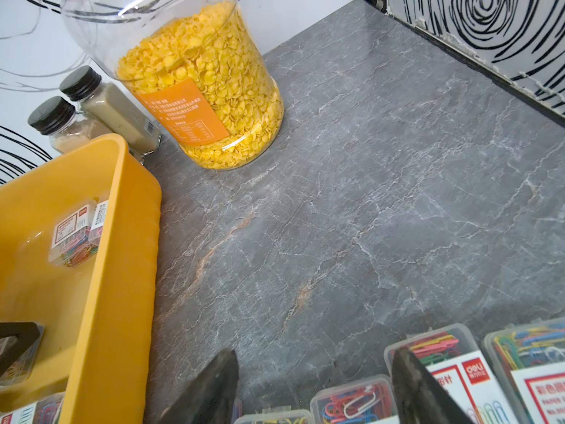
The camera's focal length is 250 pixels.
approach-axis distance from fingertips to the yellow tray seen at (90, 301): 0.066 m.
the yellow tray left-right relation to gripper: Left.
